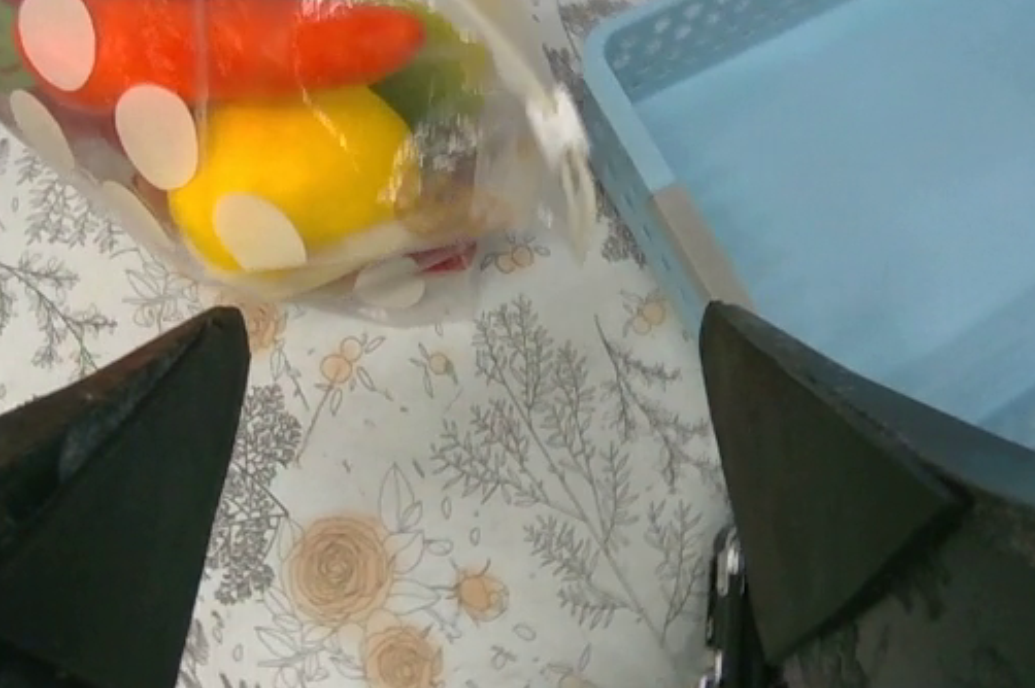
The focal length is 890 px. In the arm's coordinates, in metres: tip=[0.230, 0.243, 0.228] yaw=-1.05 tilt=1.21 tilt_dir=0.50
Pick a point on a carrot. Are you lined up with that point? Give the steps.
Carrot: at (112, 33)
Where the gripper would land if lowered vertically: (450, 442)
Offset right in the image ≈ -0.093 m
Offset up in the image ≈ 0.091 m
Image right, in the arm's axes = (cos(yaw), sin(yaw)) = (cos(-1.05), sin(-1.05)) = (0.498, -0.867)
Image up, in the arm's axes = (-sin(yaw), cos(yaw)) = (0.867, 0.498)
Move = offset right × image right + offset up × image up = -0.093 × (0.498, -0.867) + 0.091 × (0.867, 0.498) = (0.033, 0.126) m
Goal = tip + move = (0.230, 0.243) + (0.033, 0.126) = (0.263, 0.369) m
Distance to move = √(0.033² + 0.126²) = 0.130 m
Lined up (within 0.02 m)? 0.130 ≥ 0.02, so no
